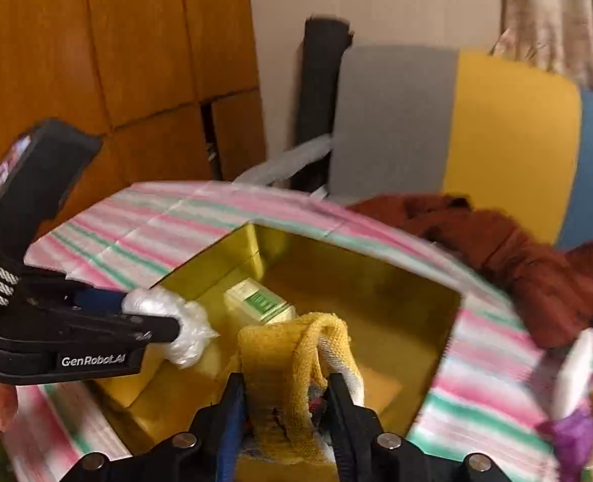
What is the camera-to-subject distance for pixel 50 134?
0.266ft

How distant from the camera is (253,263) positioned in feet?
1.334

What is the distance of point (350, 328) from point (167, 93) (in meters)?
1.023

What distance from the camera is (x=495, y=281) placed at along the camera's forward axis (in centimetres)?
32.0

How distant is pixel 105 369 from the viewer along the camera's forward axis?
0.105m

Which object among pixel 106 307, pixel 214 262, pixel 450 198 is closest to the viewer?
pixel 106 307

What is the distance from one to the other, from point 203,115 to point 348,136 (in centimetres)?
56.8

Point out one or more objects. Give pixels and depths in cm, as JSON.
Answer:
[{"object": "yellow knit cloth", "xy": [285, 380], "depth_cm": 9.5}]

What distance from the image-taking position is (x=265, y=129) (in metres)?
1.458

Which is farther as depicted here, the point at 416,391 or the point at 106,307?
the point at 416,391

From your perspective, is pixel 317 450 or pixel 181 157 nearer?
pixel 317 450

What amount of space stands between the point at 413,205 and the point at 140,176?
0.834 metres

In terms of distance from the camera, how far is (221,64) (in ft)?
3.621

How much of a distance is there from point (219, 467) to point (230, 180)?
1309 millimetres

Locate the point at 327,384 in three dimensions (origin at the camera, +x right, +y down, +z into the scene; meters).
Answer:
(0.012, 0.051, 0.103)

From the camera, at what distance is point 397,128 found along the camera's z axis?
849mm

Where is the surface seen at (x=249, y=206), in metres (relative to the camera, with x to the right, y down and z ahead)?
(-0.083, -0.063, 0.553)

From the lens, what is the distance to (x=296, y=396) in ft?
0.301
